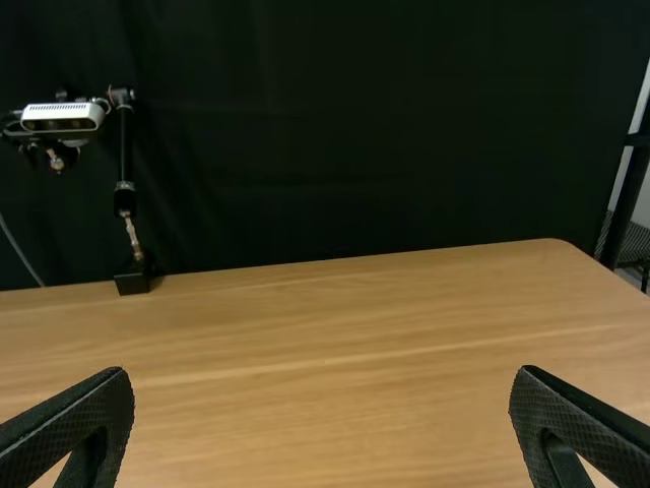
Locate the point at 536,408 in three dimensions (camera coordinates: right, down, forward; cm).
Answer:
(4.6, 3.4, 8.2)

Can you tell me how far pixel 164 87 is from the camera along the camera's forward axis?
24.24 inches

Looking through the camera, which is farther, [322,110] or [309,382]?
[322,110]

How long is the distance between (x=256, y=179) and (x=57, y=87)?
13.17 inches

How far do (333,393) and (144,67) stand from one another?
547mm

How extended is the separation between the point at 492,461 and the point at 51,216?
739 millimetres

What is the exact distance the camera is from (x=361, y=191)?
72.0cm

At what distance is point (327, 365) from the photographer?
0.438m

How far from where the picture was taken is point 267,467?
13.26 inches

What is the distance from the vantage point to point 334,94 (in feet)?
2.097

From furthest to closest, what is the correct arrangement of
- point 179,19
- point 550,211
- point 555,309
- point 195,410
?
point 550,211, point 179,19, point 555,309, point 195,410

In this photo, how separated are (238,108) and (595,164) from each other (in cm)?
66.2

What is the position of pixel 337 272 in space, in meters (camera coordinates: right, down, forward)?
(0.029, 0.042, 0.610)

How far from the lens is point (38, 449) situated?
6.6cm

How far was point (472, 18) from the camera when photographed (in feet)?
1.983

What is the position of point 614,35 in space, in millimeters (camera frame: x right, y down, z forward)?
(479, -341, 632)

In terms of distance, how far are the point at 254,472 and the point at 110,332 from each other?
0.292 m

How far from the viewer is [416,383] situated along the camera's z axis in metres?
0.409

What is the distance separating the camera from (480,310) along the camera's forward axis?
0.508 metres

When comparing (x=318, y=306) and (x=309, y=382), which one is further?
(x=318, y=306)

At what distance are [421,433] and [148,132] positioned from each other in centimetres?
59.1

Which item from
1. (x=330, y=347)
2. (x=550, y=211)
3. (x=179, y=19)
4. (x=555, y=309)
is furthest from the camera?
(x=550, y=211)
